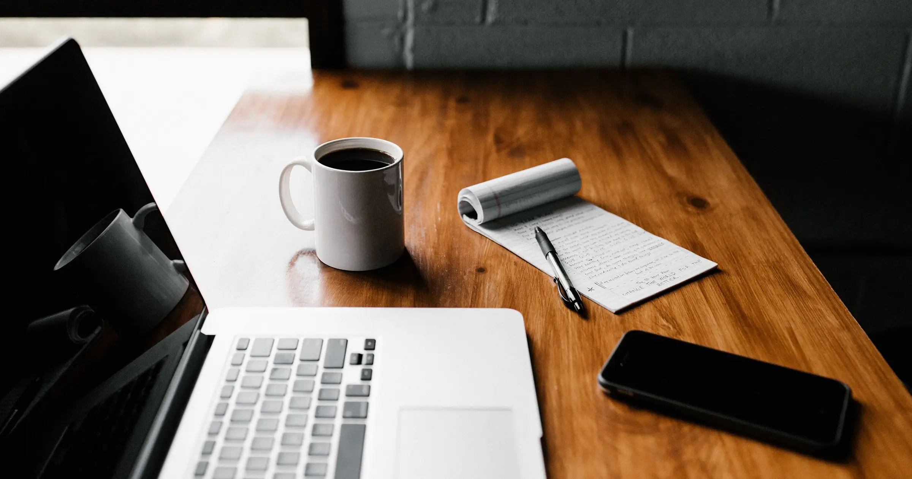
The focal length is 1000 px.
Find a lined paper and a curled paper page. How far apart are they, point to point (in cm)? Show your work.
Lined paper: pixel (596, 249), depth ≈ 77.3 cm
Curled paper page: pixel (519, 191), depth ≈ 82.6 cm
Difference in the image plane ≈ 7.3 cm
Depth difference = 82.6 - 77.3 = 5.3 cm
Distance = √(difference in the image plane² + depth difference²) = √(7.3² + 5.3²) = 9.0 cm
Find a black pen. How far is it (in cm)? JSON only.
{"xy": [559, 272], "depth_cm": 73.0}
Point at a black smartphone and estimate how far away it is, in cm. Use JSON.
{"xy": [730, 392], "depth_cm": 61.2}
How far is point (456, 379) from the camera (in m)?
0.628
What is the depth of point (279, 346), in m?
0.641
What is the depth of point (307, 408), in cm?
59.8
